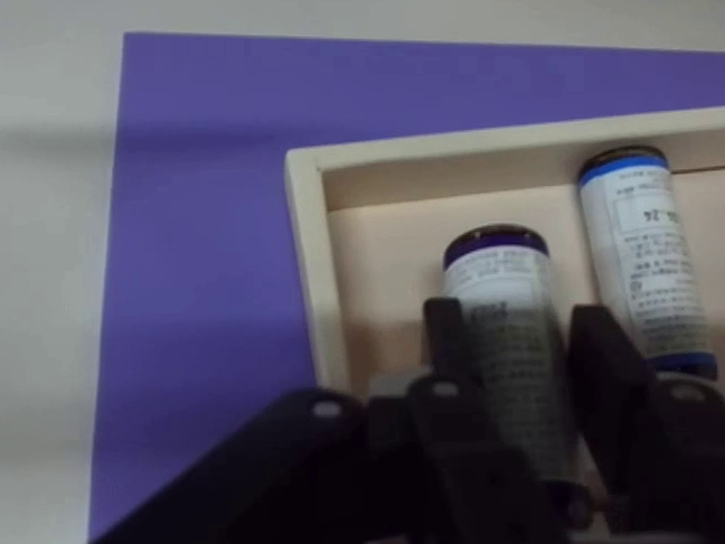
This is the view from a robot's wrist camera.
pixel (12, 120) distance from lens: 22.5 cm
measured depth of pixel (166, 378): 20.3 cm
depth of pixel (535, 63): 25.3 cm
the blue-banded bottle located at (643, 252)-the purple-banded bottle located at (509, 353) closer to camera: the purple-banded bottle
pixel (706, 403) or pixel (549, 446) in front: pixel (706, 403)
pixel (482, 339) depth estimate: 17.4 cm
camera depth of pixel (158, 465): 19.4 cm
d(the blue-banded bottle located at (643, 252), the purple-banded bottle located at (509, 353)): 5.4 cm
